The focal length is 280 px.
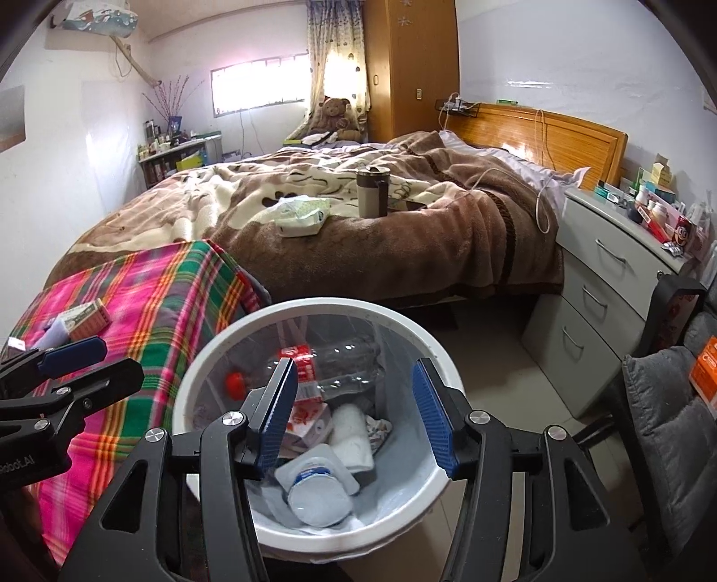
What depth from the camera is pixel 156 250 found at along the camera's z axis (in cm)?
42.0

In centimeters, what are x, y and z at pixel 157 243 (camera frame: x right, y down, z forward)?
(-52.0, -14.4, 59.5)

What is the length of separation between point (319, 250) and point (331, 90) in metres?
2.260

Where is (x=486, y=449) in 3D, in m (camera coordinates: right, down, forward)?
(0.037, 0.042, 0.061)

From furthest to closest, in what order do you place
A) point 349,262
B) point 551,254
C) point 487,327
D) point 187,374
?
point 487,327 > point 551,254 > point 349,262 > point 187,374

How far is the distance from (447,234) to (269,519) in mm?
599

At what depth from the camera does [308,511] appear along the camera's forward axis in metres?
0.155

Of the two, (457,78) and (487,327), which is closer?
(487,327)

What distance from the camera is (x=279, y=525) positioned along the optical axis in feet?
0.468

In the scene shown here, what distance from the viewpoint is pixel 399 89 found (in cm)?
149.4

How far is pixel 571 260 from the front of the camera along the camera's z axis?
569mm

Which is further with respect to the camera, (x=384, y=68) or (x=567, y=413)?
(x=384, y=68)

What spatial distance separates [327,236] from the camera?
0.569m

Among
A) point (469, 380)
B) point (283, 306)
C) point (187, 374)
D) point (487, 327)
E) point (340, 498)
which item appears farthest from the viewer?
point (487, 327)

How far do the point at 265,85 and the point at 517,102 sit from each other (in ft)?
6.946

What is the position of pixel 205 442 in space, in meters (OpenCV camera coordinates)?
(-0.041, 0.041, 0.063)

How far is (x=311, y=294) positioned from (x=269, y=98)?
243.2cm

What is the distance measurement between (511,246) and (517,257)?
3.7cm

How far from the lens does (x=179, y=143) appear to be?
5.923 feet

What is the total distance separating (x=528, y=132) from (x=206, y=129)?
260.8 centimetres

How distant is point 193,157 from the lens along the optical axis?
1823mm

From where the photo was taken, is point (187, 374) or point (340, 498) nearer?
point (340, 498)

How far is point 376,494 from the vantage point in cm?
18.7
